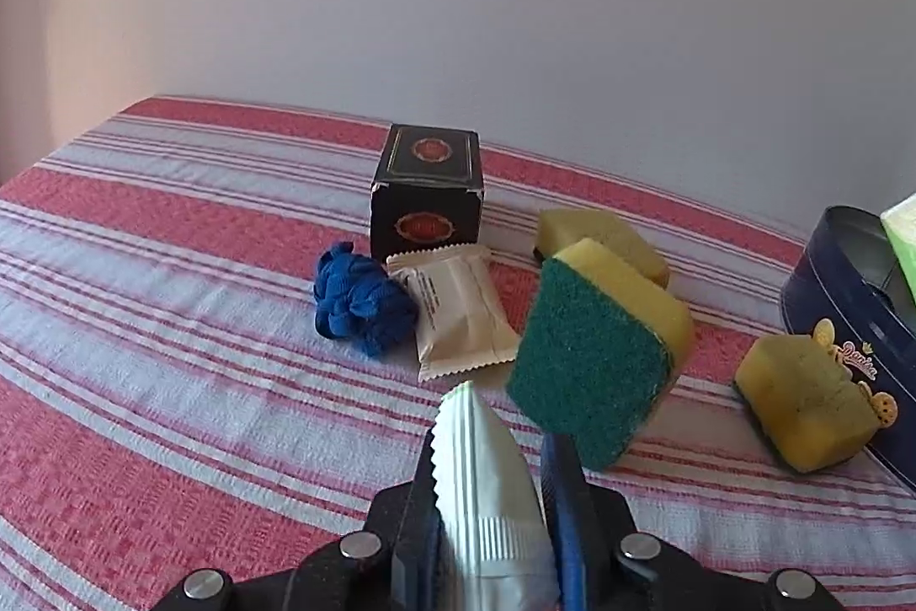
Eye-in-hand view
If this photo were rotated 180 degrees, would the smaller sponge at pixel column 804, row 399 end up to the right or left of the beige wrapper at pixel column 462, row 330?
left

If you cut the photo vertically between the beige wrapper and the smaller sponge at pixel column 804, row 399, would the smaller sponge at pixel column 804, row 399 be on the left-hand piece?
no

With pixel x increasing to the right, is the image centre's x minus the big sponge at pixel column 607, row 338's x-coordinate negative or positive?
negative

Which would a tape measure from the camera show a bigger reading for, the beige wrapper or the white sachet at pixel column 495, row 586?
the beige wrapper

